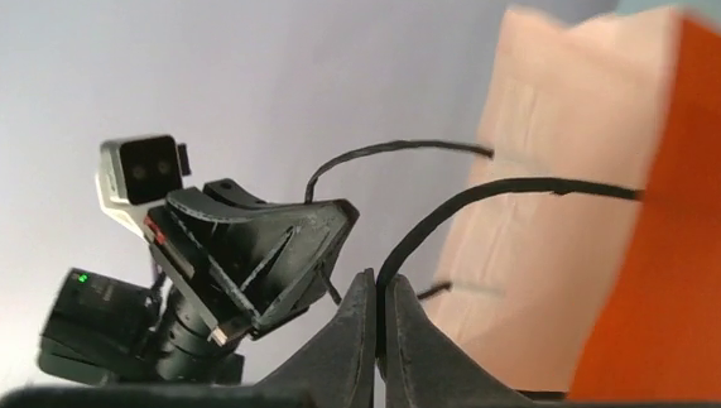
(1) Give me the range from the camera to the spot at (447, 394). (Unit: centimetres) Digits only.
Solution: 7.3
(2) Less than 40 cm from the camera: is that where the spot at (666, 282) is? (Y/N)
Solution: Y
(3) What's the camera depth reading for the spot at (33, 337) in centimetres? Digits only.
Solution: 71.6
(4) Is the spot at (139, 373) at a shallower depth than the spot at (272, 125)? (Y/N)
Solution: Y
(5) Depth estimate for the spot at (413, 337), please. (Unit: centimetres) Digits only.
Solution: 9.8
